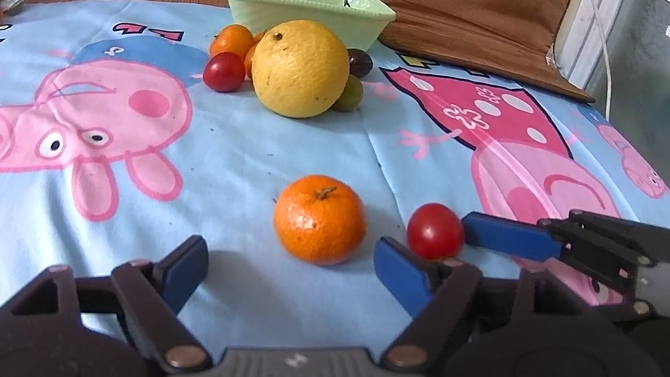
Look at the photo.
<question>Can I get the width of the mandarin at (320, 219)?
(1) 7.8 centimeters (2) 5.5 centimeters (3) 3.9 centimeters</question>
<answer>3</answer>
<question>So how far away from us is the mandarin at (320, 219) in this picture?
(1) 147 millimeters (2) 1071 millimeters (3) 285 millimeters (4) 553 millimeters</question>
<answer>1</answer>
